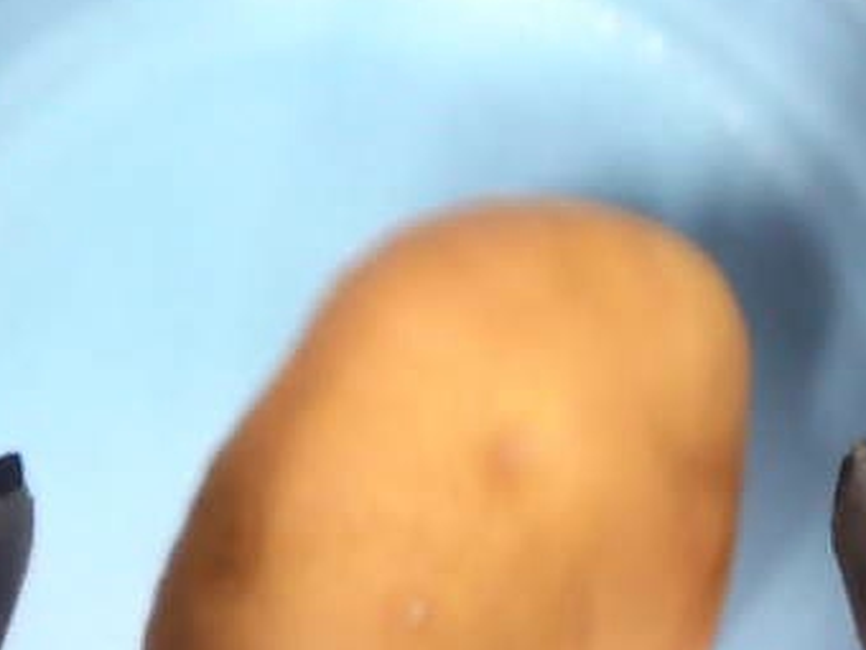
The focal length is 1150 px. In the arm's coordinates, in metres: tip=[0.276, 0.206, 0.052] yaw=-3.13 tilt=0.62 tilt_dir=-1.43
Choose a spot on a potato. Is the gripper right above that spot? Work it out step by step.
Potato: pixel (469, 526)
Where the gripper would land: (437, 486)
Offset right in the image ≈ 0.005 m
Offset up in the image ≈ -0.005 m
Image right, in the arm's axes = (cos(yaw), sin(yaw)) = (cos(-3.13), sin(-3.13)) = (-1.000, -0.012)
Image up, in the arm's axes = (-sin(yaw), cos(yaw)) = (0.012, -1.000)
Move = offset right × image right + offset up × image up = 0.005 × (-1.000, -0.012) + (-0.005) × (0.012, -1.000) = (-0.005, 0.005) m
Target = tip + move = (0.276, 0.206) + (-0.005, 0.005) = (0.271, 0.211) m
Length of the move = √((-0.005)² + 0.005²) = 0.007 m
Lined up (within 0.02 m)? 0.007 < 0.02, so yes
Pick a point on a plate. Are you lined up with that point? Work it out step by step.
Plate: pixel (115, 115)
Where the gripper would land: (437, 486)
Offset right in the image ≈ -0.053 m
Offset up in the image ≈ 0.058 m
Image right, in the arm's axes = (cos(yaw), sin(yaw)) = (cos(-3.13), sin(-3.13)) = (-1.000, -0.012)
Image up, in the arm's axes = (-sin(yaw), cos(yaw)) = (0.012, -1.000)
Move = offset right × image right + offset up × image up = -0.053 × (-1.000, -0.012) + 0.058 × (0.012, -1.000) = (0.054, -0.057) m
Target = tip + move = (0.276, 0.206) + (0.054, -0.057) = (0.330, 0.149) m
Length of the move = √(0.054² + (-0.057)²) = 0.079 m
Lined up (within 0.02 m)? 0.079 ≥ 0.02, so no
